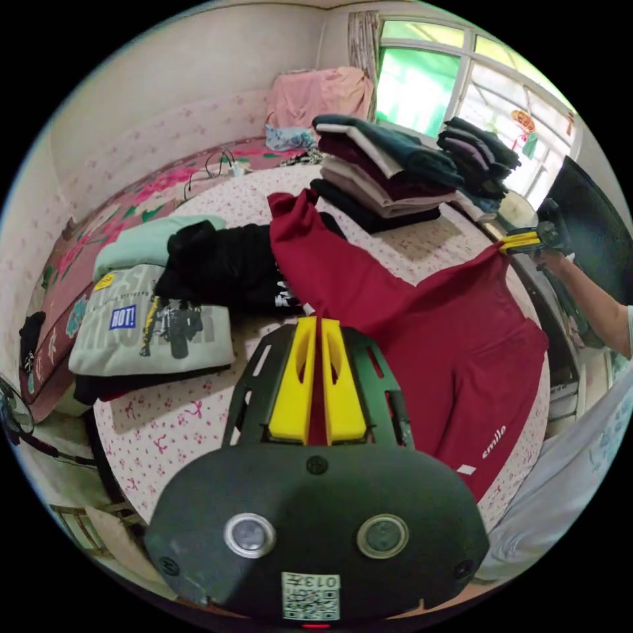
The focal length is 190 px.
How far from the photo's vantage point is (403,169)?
24.2 centimetres

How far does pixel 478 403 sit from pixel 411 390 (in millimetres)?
120

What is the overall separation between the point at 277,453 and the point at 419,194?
0.469 m

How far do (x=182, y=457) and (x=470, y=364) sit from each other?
0.448 m

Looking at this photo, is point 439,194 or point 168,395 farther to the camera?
point 439,194

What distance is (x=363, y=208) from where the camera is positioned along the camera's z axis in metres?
0.368

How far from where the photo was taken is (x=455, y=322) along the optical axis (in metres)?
0.281

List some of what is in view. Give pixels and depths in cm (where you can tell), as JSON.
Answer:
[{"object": "red long sleeve", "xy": [461, 343], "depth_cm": 26.3}, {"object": "black garment", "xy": [225, 263], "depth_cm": 18.6}, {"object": "pale printed shirt", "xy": [151, 330]}, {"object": "bed", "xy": [177, 416], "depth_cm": 18.8}]

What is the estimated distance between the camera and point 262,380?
7.9 cm

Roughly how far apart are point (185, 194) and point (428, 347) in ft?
3.278

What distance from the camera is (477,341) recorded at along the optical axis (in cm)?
26.3

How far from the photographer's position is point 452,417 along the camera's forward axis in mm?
201

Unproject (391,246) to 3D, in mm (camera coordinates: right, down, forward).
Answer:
(158, -160, 370)

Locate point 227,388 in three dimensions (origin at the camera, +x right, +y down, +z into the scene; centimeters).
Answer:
(-12.1, 8.9, 21.7)

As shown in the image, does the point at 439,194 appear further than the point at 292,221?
Yes

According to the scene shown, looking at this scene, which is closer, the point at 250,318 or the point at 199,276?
the point at 199,276

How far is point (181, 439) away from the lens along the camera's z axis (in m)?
0.175

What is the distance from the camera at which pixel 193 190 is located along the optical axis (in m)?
0.565
